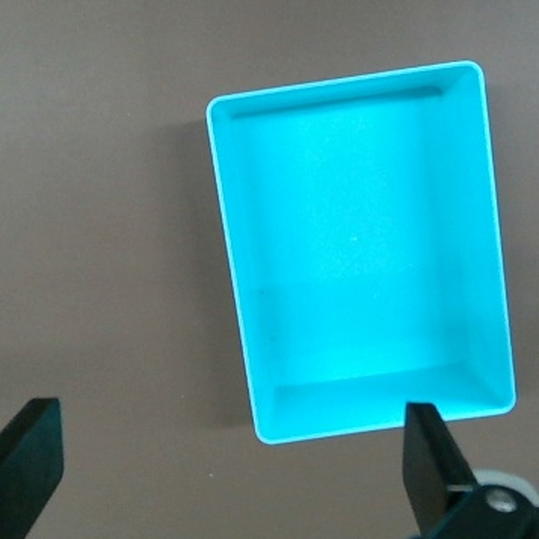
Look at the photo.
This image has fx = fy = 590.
### How far forward along the tool axis does the bin at <228, 231> sit relative to the gripper's fingertips?
35.5 cm.

### Looking at the gripper, is the bin at <228, 231> off to its left or its right?
Left.

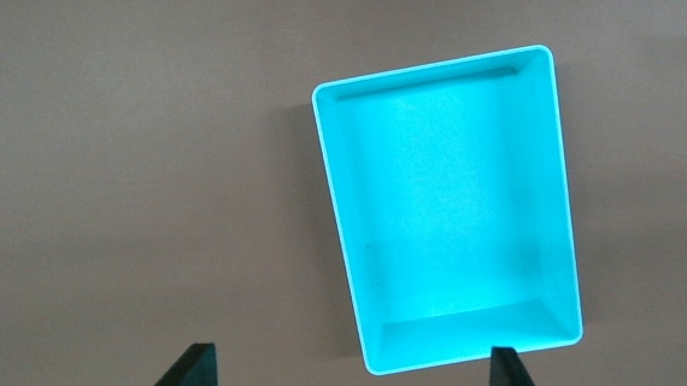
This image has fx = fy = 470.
### How far forward along the tool axis does the turquoise bin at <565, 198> sit relative to the gripper's fingertips?
30.3 cm.

### Looking at the gripper, is the turquoise bin off to its left or its right?
Right.

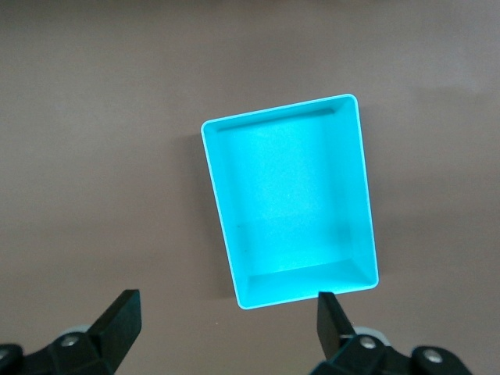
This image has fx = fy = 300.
### How far forward along the tool axis does the bin at <281, 108> sit relative to the gripper's fingertips?
31.2 cm.

### Looking at the gripper, is the bin at <281, 108> off to its left or its right?
Right.

